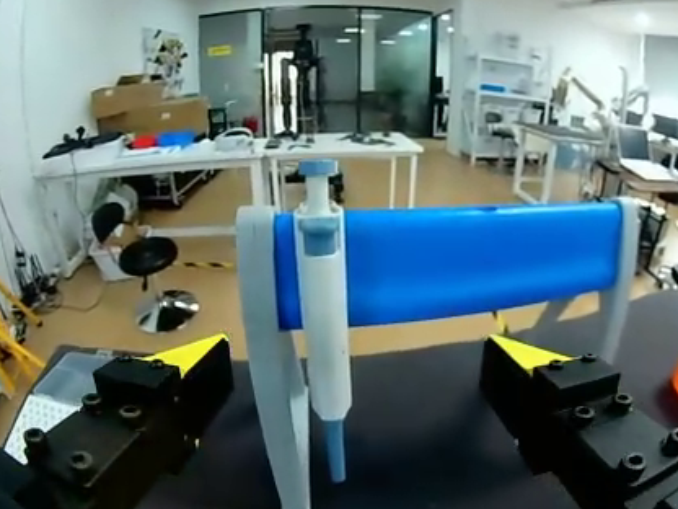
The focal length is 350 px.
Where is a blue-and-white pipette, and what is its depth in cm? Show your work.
Location: (323, 312)
Edge pixels: (302, 322), (348, 320)
Size in pixels = √((348 - 302)² + (322 - 320)²) = 46 px
Actual size ≈ 2.3 cm
Depth = focal length · actual size / size in pixels = 350 · 2.3 / 46 = 17.5 cm
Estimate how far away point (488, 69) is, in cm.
414.2
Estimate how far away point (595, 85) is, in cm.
417.9
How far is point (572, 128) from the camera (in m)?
2.957
